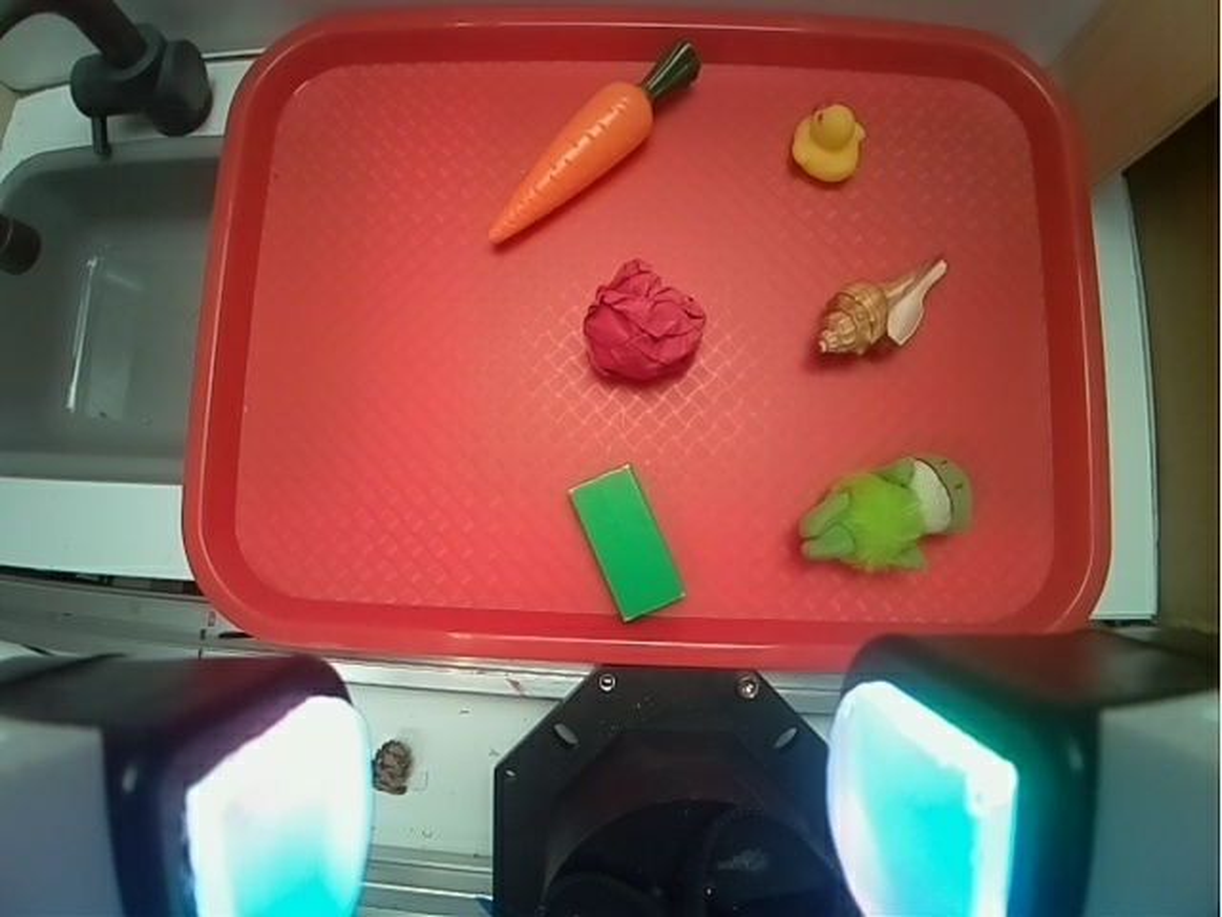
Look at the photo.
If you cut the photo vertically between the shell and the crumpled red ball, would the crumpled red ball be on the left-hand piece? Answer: Yes
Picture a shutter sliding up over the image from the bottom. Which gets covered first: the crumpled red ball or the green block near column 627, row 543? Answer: The green block
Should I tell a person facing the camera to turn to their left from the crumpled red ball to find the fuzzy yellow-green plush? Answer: Yes
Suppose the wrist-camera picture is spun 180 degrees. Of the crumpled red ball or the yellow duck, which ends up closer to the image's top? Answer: The crumpled red ball
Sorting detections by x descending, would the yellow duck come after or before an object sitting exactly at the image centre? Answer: Before
